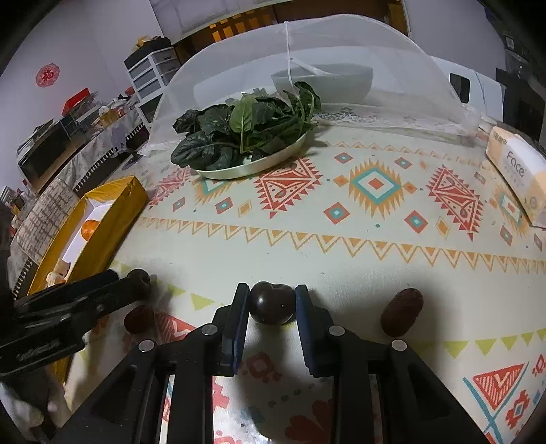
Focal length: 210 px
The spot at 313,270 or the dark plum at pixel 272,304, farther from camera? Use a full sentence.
Of the spot at 313,270 and the dark plum at pixel 272,304, the more distant from the viewpoint is the spot at 313,270.
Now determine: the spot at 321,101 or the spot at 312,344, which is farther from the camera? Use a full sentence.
Of the spot at 321,101 and the spot at 312,344, the one farther from the camera is the spot at 321,101.
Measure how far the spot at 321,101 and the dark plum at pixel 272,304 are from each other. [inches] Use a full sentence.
The segment joining the spot at 321,101 and the dark plum at pixel 272,304 has a length of 11.4 inches.
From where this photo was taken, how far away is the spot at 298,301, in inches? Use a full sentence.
The spot at 298,301 lies at roughly 4.1 inches from the camera.
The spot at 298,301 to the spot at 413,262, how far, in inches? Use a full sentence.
Measured point to point, the spot at 298,301 and the spot at 413,262 are 3.7 inches apart.
